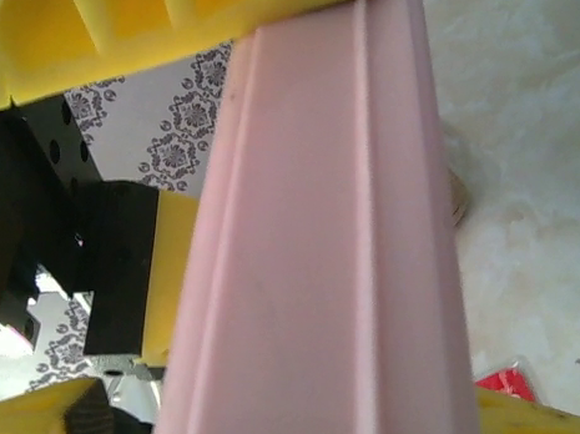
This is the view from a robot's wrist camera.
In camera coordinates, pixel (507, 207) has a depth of 304 millimeters.
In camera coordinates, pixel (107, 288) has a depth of 139 millimeters.
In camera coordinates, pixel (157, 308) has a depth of 135 millimeters.
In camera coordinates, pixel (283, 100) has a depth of 62 millimeters.
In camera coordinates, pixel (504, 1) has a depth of 375 millimeters.
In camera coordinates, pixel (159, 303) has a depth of 135 millimeters.
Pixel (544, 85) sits 318 millimeters from the camera.
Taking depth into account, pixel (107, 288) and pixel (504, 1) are 366 millimeters apart.
